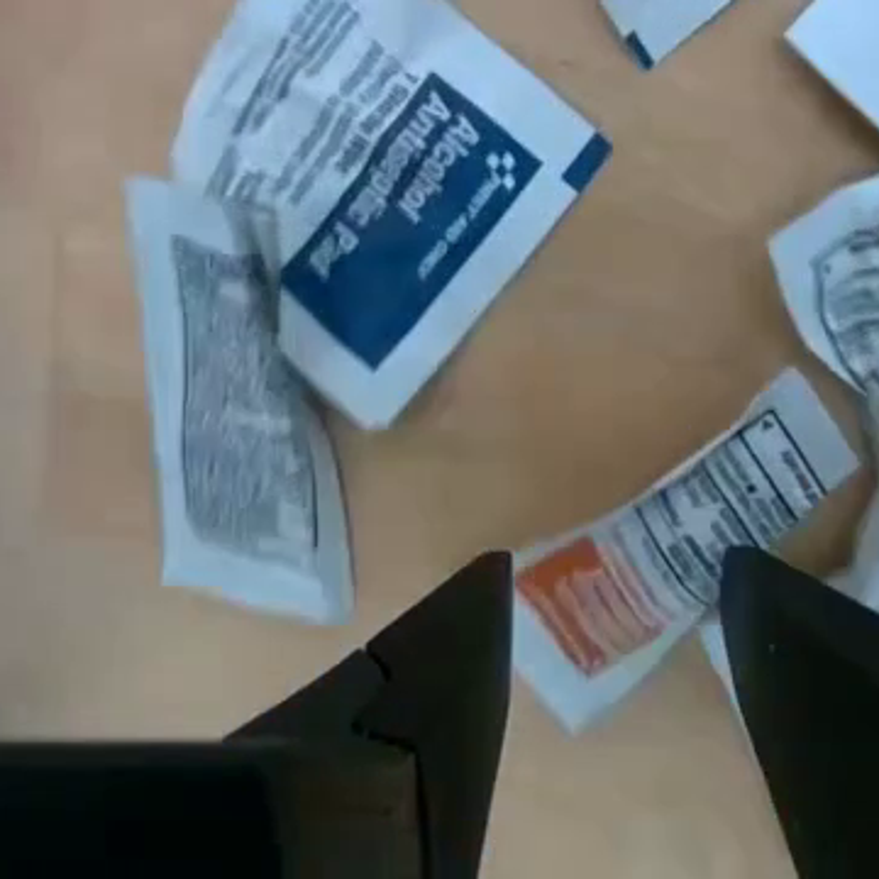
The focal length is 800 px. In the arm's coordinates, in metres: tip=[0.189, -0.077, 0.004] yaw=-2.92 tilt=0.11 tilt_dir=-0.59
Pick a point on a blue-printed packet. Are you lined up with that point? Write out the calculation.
Blue-printed packet: pixel (369, 123)
Where the gripper would land: (612, 547)
Gap right in the picture ≈ -0.034 m
Gap up in the picture ≈ 0.060 m
Picture right, in the arm's axes = (cos(yaw), sin(yaw)) = (cos(-2.92), sin(-2.92)) = (-0.976, -0.220)
Picture up, in the arm's axes = (-sin(yaw), cos(yaw)) = (0.220, -0.976)
Move = gap right * picture right + gap up * picture up = -0.034 * (-0.976, -0.220) + 0.060 * (0.220, -0.976) = (0.046, -0.051) m
Target = tip + move = (0.189, -0.077) + (0.046, -0.051) = (0.235, -0.128) m
Distance to move = sqrt(0.046^2 + (-0.051)^2) = 0.069 m
Lined up (within 0.02 m)? 0.069 >= 0.02, so no
